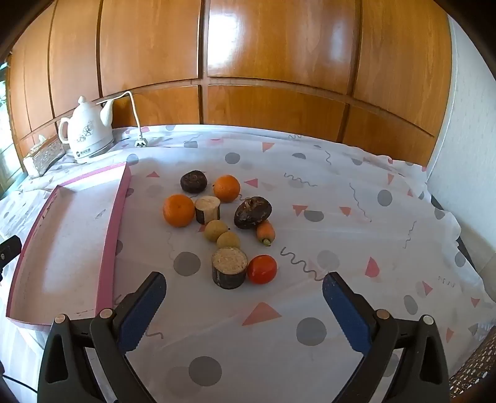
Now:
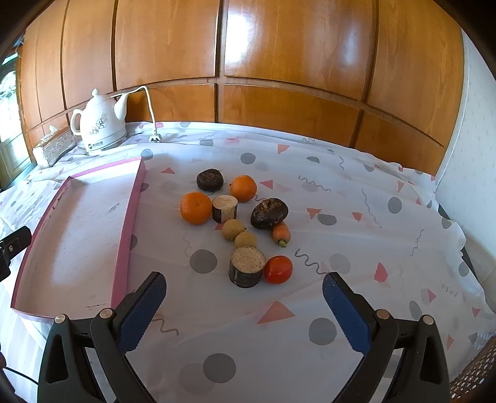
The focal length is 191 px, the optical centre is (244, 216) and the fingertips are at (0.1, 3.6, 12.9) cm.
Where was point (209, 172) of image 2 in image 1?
[193, 173]
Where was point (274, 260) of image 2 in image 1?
[257, 260]
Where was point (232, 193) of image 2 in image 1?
[216, 194]
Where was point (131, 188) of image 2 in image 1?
[116, 194]
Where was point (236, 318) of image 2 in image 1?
[220, 320]
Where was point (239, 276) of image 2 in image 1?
[221, 278]
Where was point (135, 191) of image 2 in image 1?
[120, 196]
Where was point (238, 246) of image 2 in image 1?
[220, 247]
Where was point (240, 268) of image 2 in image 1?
[221, 269]
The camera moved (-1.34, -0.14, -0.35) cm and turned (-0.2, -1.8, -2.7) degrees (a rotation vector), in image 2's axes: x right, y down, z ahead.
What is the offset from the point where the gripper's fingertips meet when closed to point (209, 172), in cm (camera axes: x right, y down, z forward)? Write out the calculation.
In image 1: (193, 173)
Lens distortion: small
Without the rotation = (193, 173) rotated by (0.2, 1.8, 2.7) degrees = (201, 170)
Parallax in x = 201 - 209 = -8 px, too small to triangulate
Estimated depth ≈ 29.8 cm
Right of the camera ≈ -5.5 cm
Down from the camera ≈ -7.1 cm
From the fingertips = (right, down, depth) - fingertips = (-5.5, -7.1, 29.8) - (0.1, 3.6, 12.9) = (-5.6, -10.7, 16.9) cm
If I closed now, would that point be between the fingertips? no
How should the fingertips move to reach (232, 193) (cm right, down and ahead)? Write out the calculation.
In image 1: (216, 194)
Lens distortion: small
Without the rotation = (216, 194) rotated by (0.2, 1.8, 2.7) degrees = (223, 192)
Parallax in x = 223 - 232 = -9 px, too small to triangulate
Estimated depth ≈ 27.3 cm
Right of the camera = (x - centre x) × depth / focal length = (232 - 244) × 27.3 / 191 = -1.7 cm
Down from the camera = (y - centre y) × depth / focal length = (193 - 216) × 27.3 / 191 = -3.3 cm
From the fingertips = (right, down, depth) - fingertips = (-1.7, -3.3, 27.3) - (0.1, 3.6, 12.9) = (-1.8, -6.9, 14.4) cm
If I closed now, would that point be between the fingertips? no
